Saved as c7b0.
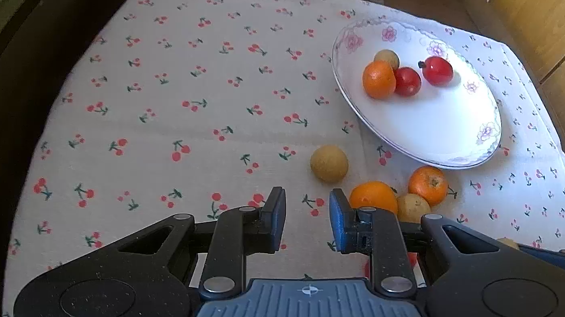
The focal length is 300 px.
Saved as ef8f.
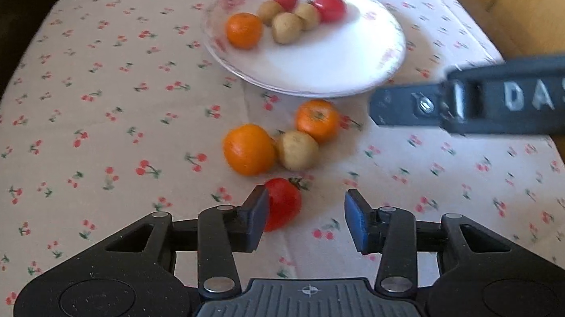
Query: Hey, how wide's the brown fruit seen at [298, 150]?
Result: 2.8 cm
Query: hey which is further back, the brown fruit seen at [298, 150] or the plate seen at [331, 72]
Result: the plate
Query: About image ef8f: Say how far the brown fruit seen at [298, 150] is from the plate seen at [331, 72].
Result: 9.8 cm
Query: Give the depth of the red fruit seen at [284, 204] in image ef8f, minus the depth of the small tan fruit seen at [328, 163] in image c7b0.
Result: -3.3 cm
